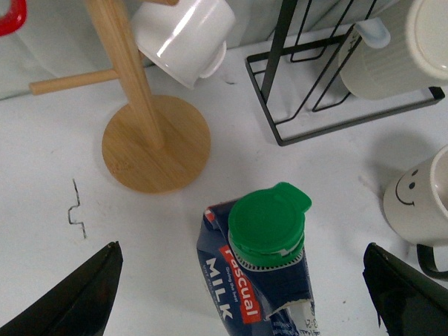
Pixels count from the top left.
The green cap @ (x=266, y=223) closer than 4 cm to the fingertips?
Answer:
Yes.
